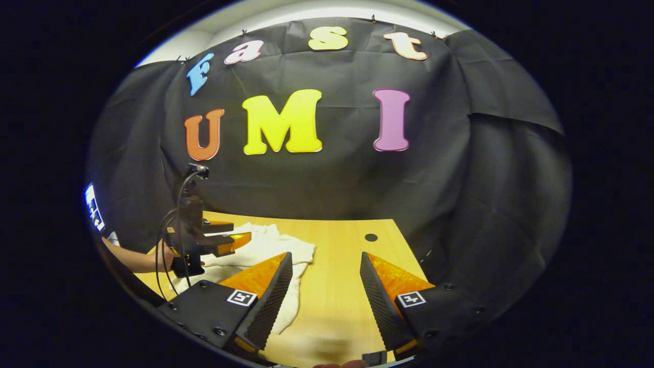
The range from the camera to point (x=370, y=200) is 29.3 inches.
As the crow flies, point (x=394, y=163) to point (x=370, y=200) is 8.7 inches.
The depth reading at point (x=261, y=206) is 30.7 inches.
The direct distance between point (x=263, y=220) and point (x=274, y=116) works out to 22.2 inches.
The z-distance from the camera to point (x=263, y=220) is 30.2 inches.
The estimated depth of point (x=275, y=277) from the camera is 3.8 inches.
